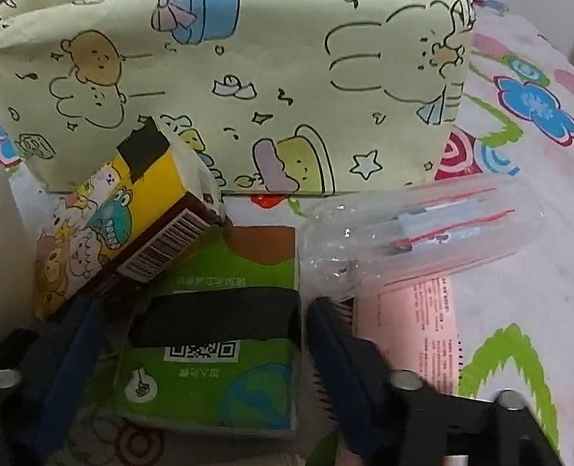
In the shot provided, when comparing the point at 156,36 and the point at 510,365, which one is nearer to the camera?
the point at 156,36

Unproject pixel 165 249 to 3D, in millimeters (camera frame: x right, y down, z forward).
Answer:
(-37, 5, 114)

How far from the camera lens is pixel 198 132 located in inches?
5.57

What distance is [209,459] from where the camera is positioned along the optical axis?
0.108 meters

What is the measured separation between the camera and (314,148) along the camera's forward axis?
150mm

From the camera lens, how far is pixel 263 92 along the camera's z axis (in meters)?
0.127

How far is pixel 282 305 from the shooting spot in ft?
0.385

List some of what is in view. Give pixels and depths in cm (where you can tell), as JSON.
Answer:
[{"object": "green tissue pack", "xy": [220, 358], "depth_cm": 10.7}, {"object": "clear plastic pouch", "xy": [420, 244]}, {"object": "pale-green fabric bin", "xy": [226, 88], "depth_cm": 12.6}, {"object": "yellow cartoon box", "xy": [113, 238], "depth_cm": 10.9}, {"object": "pink packet", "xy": [415, 327], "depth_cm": 13.0}]

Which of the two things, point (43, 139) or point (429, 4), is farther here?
point (43, 139)

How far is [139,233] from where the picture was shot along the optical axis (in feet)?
0.344

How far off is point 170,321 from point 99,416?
0.046 metres

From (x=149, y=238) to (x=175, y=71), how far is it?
5.8 centimetres

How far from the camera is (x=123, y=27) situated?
3.99 inches

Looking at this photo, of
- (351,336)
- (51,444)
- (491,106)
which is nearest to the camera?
(51,444)

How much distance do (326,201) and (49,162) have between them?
12.7 centimetres

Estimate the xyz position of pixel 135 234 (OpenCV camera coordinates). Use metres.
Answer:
(-0.043, 0.001, 0.106)

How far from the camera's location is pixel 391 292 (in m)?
0.140

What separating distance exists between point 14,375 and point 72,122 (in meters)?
0.105
